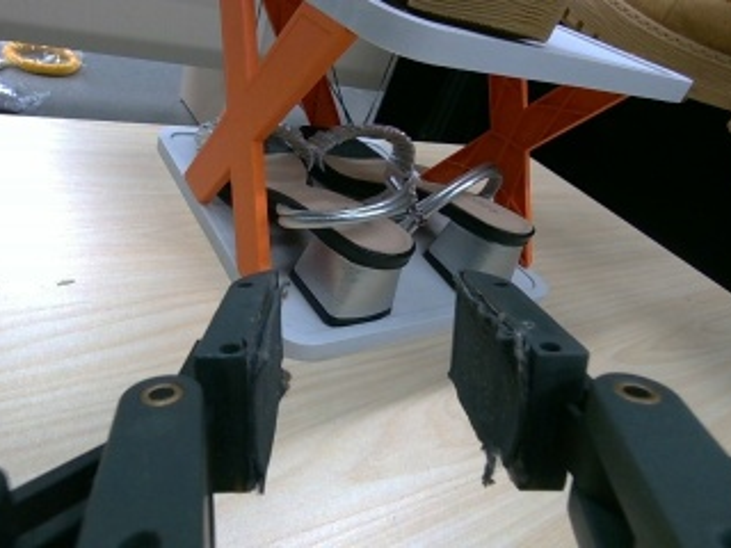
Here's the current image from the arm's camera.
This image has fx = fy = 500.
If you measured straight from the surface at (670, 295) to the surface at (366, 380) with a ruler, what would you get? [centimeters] 36.7
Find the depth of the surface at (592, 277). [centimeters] 46.8
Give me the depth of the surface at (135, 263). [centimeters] 28.1
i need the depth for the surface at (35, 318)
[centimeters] 22.7
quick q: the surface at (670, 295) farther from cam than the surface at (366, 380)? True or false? true
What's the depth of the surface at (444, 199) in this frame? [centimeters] 31.5
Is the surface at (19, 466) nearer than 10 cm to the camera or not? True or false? false
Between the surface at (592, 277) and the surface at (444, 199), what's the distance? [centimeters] 22.5
